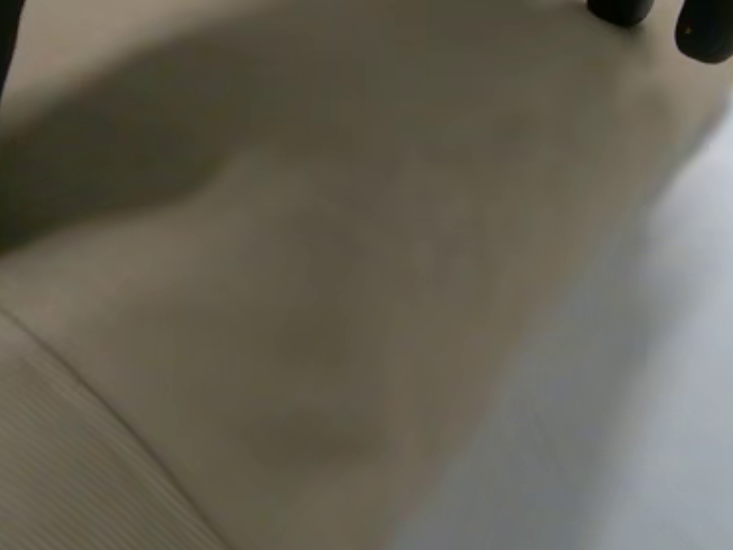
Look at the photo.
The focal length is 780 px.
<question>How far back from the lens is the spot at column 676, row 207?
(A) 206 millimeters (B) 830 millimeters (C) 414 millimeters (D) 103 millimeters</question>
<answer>(A)</answer>
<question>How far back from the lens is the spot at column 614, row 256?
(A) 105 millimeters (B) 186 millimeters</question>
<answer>(B)</answer>
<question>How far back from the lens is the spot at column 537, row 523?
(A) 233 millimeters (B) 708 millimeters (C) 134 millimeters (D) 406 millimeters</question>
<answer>(C)</answer>
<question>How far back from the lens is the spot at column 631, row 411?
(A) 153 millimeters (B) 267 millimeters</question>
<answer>(A)</answer>
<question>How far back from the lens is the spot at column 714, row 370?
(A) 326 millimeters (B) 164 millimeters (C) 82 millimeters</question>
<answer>(B)</answer>
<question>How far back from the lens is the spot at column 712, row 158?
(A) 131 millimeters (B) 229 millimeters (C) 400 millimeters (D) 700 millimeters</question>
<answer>(B)</answer>
